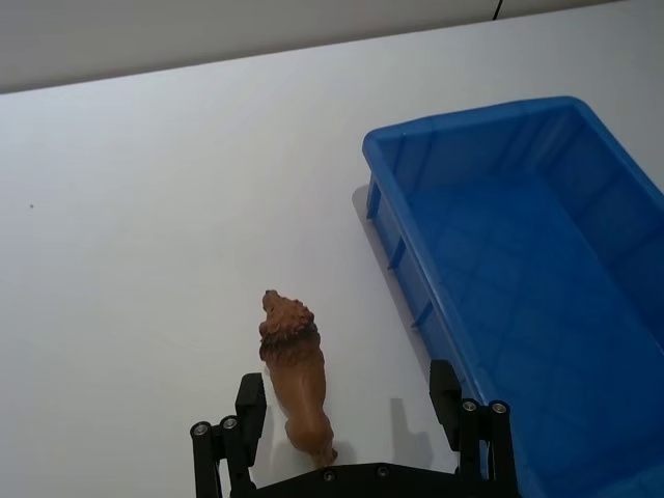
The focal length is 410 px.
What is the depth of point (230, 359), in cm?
26.0
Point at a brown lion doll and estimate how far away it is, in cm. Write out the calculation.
Position in the image: (292, 353)
Edge pixels: (272, 383), (323, 373)
Size in pixels = sqrt((323 - 272)**2 + (383 - 373)**2) = 52 px
Physical size ~ 2.6 cm
Distance = focal length * physical size / size in pixels = 410 * 2.6 / 52 = 20.5 cm
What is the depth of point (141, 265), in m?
0.28
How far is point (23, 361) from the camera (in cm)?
24.4
